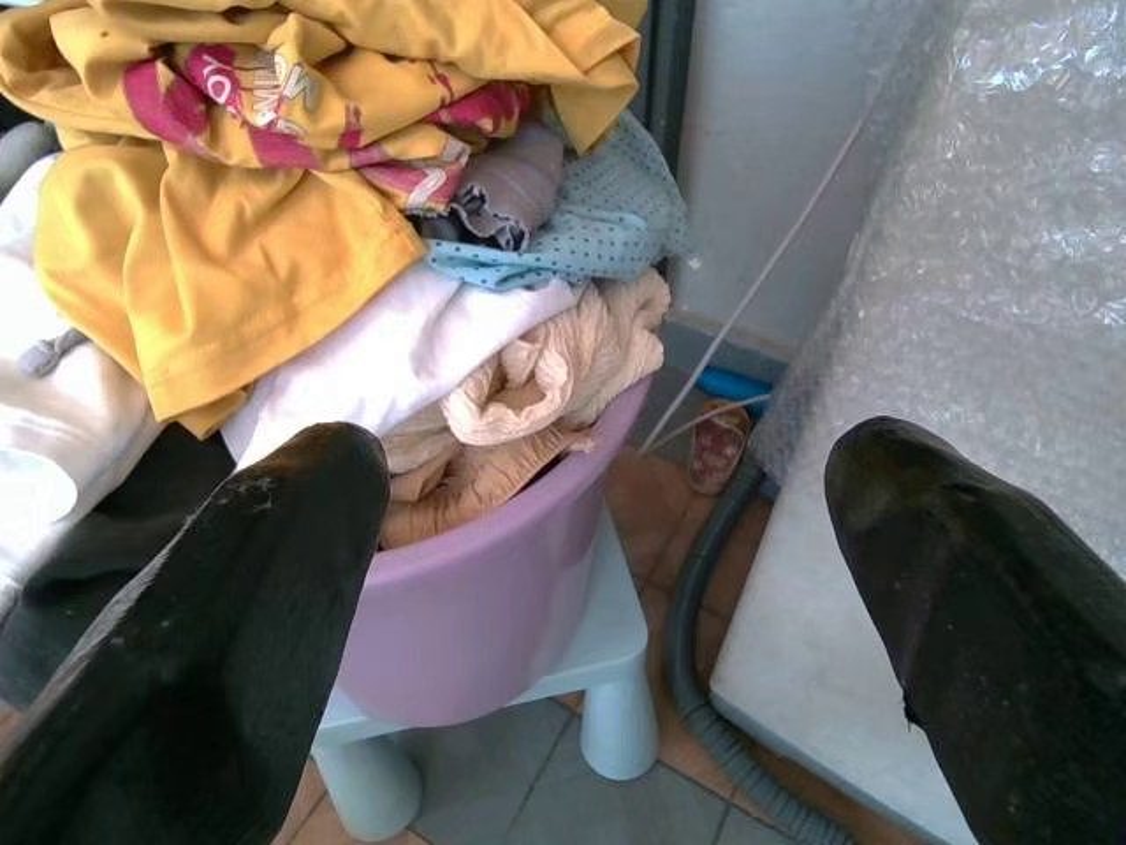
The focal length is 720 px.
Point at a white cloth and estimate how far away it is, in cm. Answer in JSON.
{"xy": [428, 330], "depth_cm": 28.4}
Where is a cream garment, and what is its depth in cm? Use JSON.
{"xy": [565, 370], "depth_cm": 29.4}
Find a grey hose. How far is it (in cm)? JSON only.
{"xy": [796, 819], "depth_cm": 76.4}
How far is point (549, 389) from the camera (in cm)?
29.4
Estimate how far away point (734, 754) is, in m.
0.795
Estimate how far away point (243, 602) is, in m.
0.062
